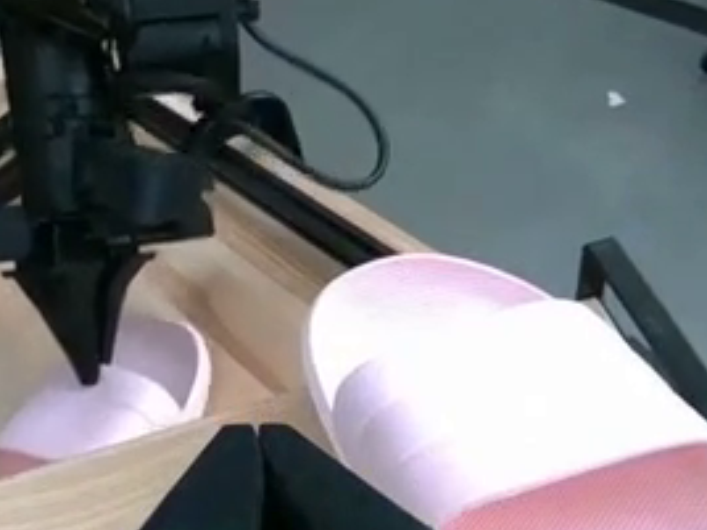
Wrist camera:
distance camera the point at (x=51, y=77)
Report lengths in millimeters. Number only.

409

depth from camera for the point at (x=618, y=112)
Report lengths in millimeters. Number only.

1899

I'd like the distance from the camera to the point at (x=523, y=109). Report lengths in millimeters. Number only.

1950

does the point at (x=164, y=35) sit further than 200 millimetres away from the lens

yes

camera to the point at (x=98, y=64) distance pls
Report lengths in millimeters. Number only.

432

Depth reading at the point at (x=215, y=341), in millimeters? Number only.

559

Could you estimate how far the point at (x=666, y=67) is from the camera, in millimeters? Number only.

1963

